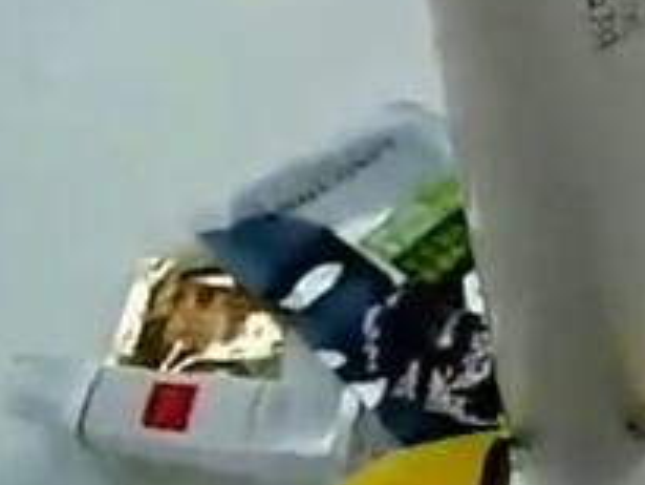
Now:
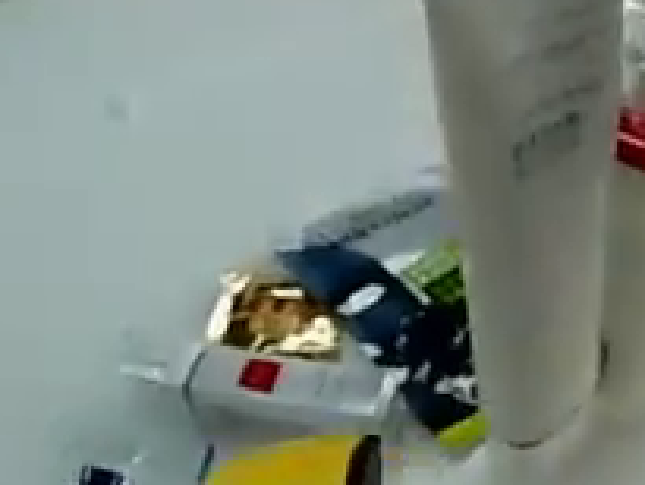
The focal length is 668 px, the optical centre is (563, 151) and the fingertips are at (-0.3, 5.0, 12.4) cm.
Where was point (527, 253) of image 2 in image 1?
[599, 169]
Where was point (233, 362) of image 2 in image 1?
[136, 390]
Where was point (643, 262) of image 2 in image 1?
out of view
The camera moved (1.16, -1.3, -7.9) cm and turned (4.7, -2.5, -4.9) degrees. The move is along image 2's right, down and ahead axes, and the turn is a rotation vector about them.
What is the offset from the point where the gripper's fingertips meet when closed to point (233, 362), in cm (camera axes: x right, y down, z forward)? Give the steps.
Same point in image 1: (136, 390)
Lens distortion: too large to triangulate
Depth ≈ 22.3 cm
Right of the camera ≈ -12.6 cm
Down from the camera ≈ 8.0 cm
From the fingertips = (right, down, depth) − fingertips = (-12.6, 8.0, 22.3) − (-0.3, 5.0, 12.4) = (-12.3, 3.0, 9.9) cm
Would closing now pinch that exact spot? no
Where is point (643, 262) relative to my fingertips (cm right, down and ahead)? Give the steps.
Same point in image 1: out of view, so can't triangulate
Depth ≈ 20.2 cm
Right of the camera = (x − centre x) × depth / focal length = (643 − 563) × 20.2 / 668 = 2.4 cm
Down from the camera = (y − centre y) × depth / focal length = (262 − 151) × 20.2 / 668 = 3.4 cm
From the fingertips = (right, down, depth) − fingertips = (2.4, 3.4, 20.2) − (-0.3, 5.0, 12.4) = (2.7, -1.6, 7.8) cm
Would closing now pinch that exact spot? no
